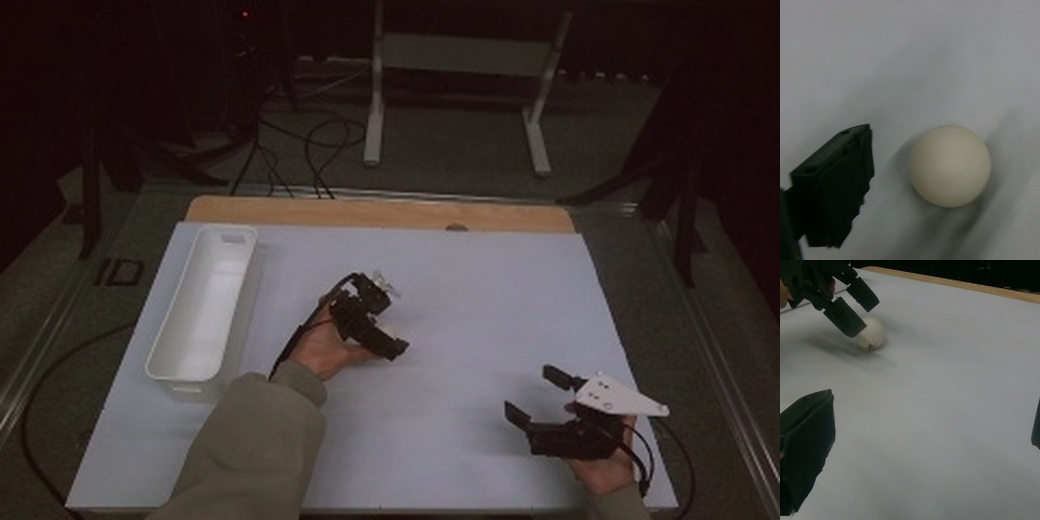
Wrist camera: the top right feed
the small white ball @ column 950, row 165_width (centimetres) = 3.8
more distant: the white bench @ column 942, row 60 or the small white ball @ column 950, row 165 = white bench
